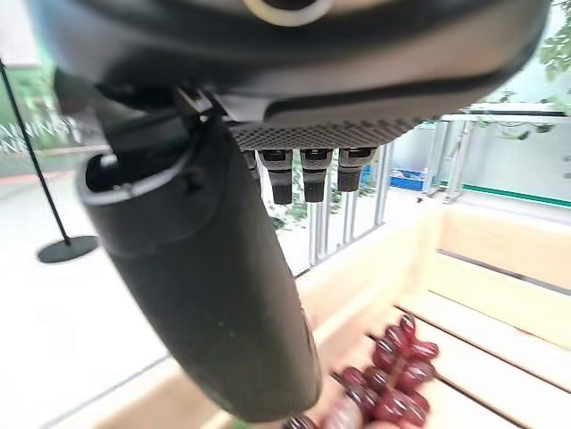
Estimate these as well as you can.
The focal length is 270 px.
Question: What's the distance to the spot at (482, 344) from the camera position in millimetres?
Answer: approx. 298 mm

Question: Depth check: is the spot at (351, 288) in front of the spot at (173, 382) from the camera's point of view? Yes or no?
Answer: no

Question: 70 mm: is the spot at (359, 175) farther than that from the camera? Yes or no?
Answer: yes

